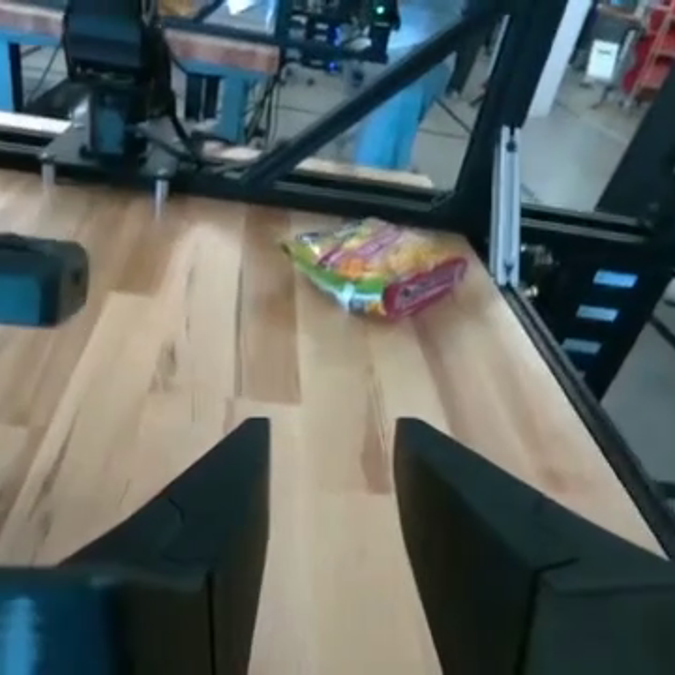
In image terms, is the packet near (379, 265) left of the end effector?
no

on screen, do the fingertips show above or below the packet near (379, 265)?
below

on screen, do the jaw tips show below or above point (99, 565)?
above

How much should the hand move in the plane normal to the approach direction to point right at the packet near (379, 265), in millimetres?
right: 59 millimetres, then down: 45 millimetres

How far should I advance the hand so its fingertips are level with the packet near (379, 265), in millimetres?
roughly 349 millimetres

